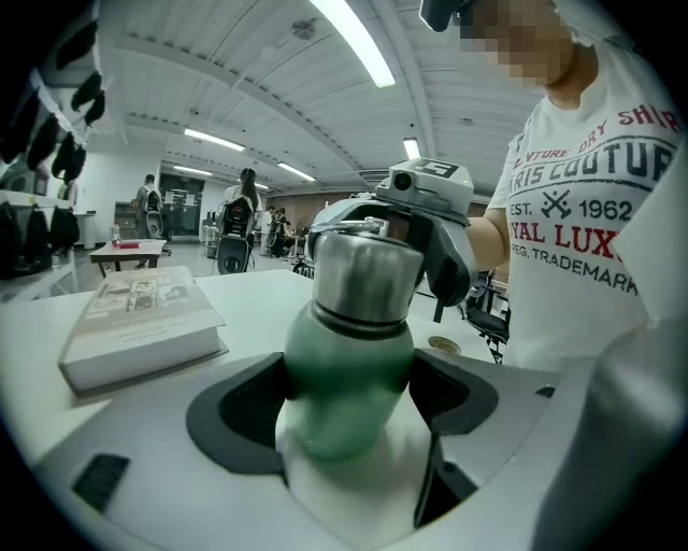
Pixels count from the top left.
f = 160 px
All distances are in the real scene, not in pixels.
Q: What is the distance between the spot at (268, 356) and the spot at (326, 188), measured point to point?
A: 5.10 metres
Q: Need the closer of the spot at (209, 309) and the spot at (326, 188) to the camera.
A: the spot at (209, 309)
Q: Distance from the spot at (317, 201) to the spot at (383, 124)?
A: 2.92 metres
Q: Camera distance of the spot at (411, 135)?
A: 2.09 metres
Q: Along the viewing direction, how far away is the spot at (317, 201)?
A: 4.54 metres
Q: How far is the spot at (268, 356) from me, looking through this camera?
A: 0.09 metres
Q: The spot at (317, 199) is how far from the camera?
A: 4.53 metres
